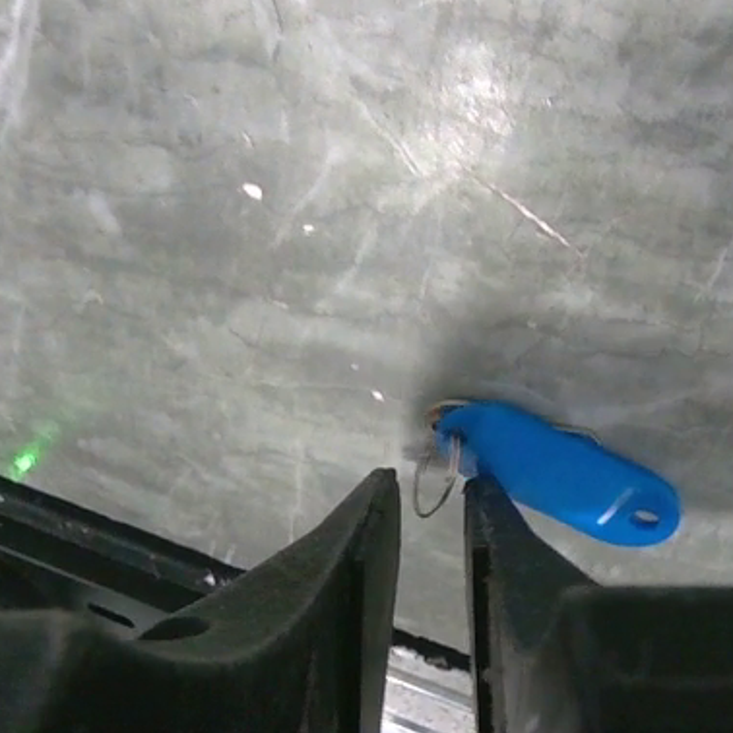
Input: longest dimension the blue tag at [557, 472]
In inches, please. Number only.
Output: 1.9
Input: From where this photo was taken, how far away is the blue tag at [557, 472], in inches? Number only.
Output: 5.5
